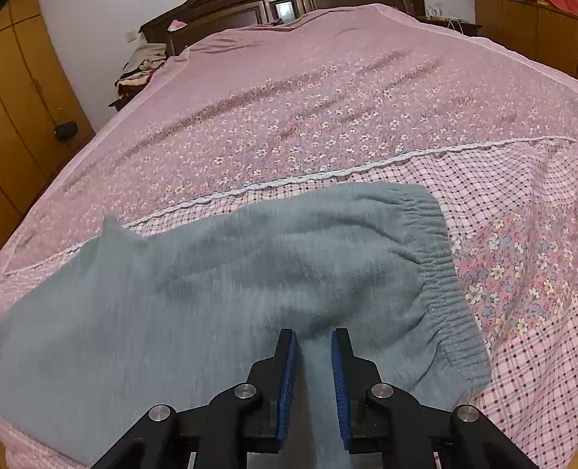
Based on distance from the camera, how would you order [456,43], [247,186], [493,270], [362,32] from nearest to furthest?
[493,270] → [247,186] → [456,43] → [362,32]

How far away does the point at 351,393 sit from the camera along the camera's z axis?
2.94 inches

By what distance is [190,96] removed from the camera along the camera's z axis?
57.9 centimetres

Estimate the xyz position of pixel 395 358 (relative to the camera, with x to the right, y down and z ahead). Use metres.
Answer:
(0.049, 0.056, 0.114)

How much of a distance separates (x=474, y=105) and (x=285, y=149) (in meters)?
0.211

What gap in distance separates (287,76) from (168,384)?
1.396ft

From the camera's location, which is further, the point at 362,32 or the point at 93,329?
the point at 362,32

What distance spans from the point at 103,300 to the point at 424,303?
0.228 meters

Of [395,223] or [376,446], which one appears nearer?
[376,446]

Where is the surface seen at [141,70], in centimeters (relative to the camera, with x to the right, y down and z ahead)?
(-109.6, -122.5, 159.1)

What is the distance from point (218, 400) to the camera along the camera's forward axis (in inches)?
2.78

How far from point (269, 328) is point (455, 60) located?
19.31 inches

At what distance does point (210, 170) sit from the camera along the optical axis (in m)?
0.270

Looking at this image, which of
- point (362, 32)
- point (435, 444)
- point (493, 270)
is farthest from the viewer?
point (362, 32)

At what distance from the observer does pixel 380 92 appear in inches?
11.36

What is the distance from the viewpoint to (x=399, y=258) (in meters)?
0.139

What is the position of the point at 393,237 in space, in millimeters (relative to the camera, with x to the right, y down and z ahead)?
(58, 1, 148)

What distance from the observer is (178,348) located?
0.146m

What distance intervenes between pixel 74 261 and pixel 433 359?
32.6cm

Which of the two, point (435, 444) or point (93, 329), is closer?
point (435, 444)

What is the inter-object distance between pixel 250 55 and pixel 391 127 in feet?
2.826

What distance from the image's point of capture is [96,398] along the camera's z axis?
13.6cm

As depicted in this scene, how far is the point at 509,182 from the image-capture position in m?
0.155
